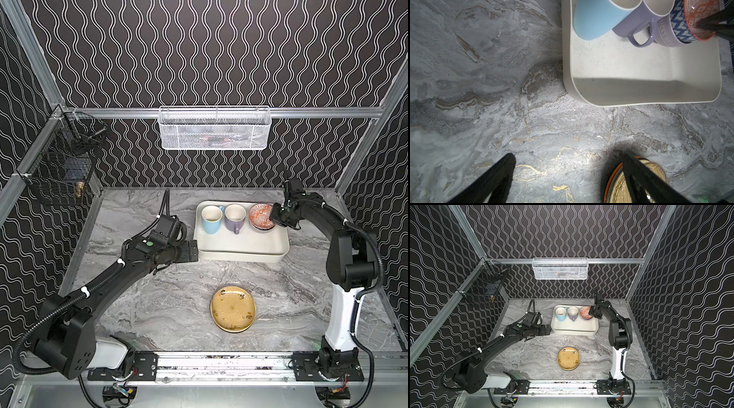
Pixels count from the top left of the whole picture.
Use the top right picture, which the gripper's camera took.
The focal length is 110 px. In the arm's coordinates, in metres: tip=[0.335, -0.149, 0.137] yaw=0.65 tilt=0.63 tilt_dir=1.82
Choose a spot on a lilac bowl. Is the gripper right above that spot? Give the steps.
Lilac bowl: pixel (664, 37)
Spot straight below the gripper: (549, 131)
Offset right in the picture ~ 0.261 m
Offset up in the picture ~ 0.195 m
Picture right, in the arm's axes = (cos(yaw), sin(yaw)) = (cos(0.65), sin(0.65)) = (0.796, 0.605)
Picture up, in the arm's axes = (-sin(yaw), cos(yaw)) = (-0.605, 0.796)
Move = offset right * picture right + offset up * picture up = 0.261 * (0.796, 0.605) + 0.195 * (-0.605, 0.796) = (0.090, 0.313) m
Target = tip + move = (0.335, -0.149) + (0.090, 0.313) = (0.425, 0.164) m
Length of the move = sqrt(0.090**2 + 0.313**2) = 0.326 m
Lined up (within 0.02 m)? 0.326 >= 0.02, so no
